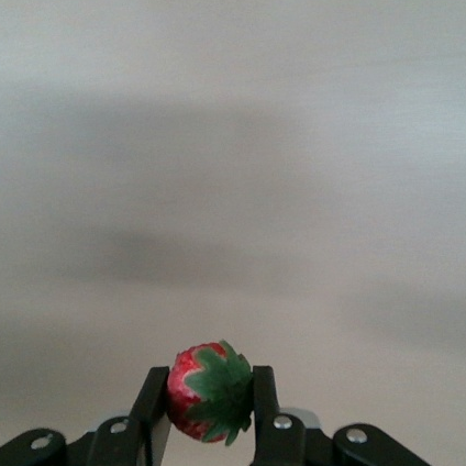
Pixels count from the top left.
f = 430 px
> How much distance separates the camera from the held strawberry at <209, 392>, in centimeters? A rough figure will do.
14 cm
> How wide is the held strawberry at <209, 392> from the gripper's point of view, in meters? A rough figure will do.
0.03 m
